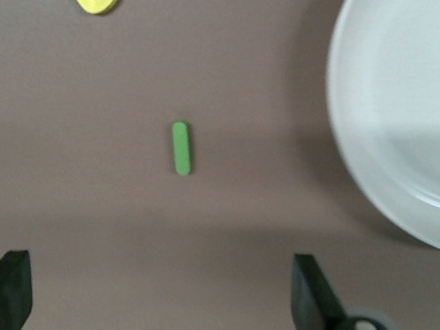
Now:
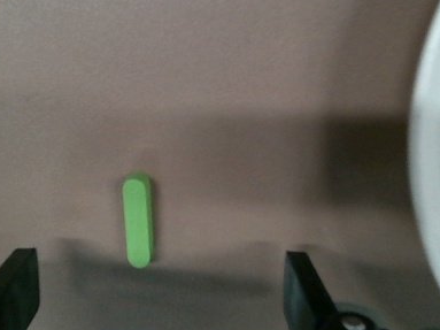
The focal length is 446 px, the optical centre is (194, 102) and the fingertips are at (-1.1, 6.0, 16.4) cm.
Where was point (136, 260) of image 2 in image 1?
[181, 171]
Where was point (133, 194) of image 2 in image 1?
[179, 131]
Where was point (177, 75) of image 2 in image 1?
[201, 61]
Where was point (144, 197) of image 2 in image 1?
[185, 131]
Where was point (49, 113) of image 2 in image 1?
[127, 85]
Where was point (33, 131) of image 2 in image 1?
[118, 97]
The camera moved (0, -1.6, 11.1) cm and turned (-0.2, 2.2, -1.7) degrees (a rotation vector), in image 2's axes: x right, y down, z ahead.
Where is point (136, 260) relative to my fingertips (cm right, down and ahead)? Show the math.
Match in image 1: (181, 171)
Lens distortion: small
Corrected for the turn = (181, 171) rotated by (0.2, -2.2, 1.7) degrees = (162, 169)
Parallax in y = 169 - 260 = -91 px
Pixels from centre = 169 - 102 = 67 px
Depth = (focal length * move down - pixels from centre * move ahead) / parallax = (446 * (-1.6) - 67 * 11.1) / (-91) = (-713.6 - 743.7) / (-91) = -1457.3 / (-91) = 16.0 cm
Right of the camera = (x - centre x) * depth / focal length = (136 - 194) * 16.0 / 446 = -2.1 cm
Down from the camera = (y - centre y) * depth / focal length = (260 - 102) * 16.0 / 446 = 5.7 cm
From the fingertips = (right, down, depth) - fingertips = (-2.1, 5.7, 16.0) - (-1.1, 6.0, 16.4) = (-1.0, -0.3, -0.4) cm
Between the fingers? yes
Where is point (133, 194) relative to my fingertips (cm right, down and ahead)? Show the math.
Match in image 1: (179, 131)
Lens distortion: small
Corrected for the turn = (179, 131) rotated by (0.2, -2.2, 1.7) degrees = (161, 129)
Parallax in y = 129 - 194 = -65 px
Pixels from centre = 129 - 102 = 27 px
Depth = (focal length * move down - pixels from centre * move ahead) / parallax = (446 * (-1.6) - 27 * 11.1) / (-65) = (-713.6 - 299.7) / (-65) = -1013.3 / (-65) = 15.6 cm
Right of the camera = (x - centre x) * depth / focal length = (133 - 194) * 15.6 / 446 = -2.1 cm
Down from the camera = (y - centre y) * depth / focal length = (194 - 102) * 15.6 / 446 = 3.2 cm
From the fingertips = (right, down, depth) - fingertips = (-2.1, 3.2, 15.6) - (-1.1, 6.0, 16.4) = (-1.0, -2.8, -0.8) cm
Between the fingers? no
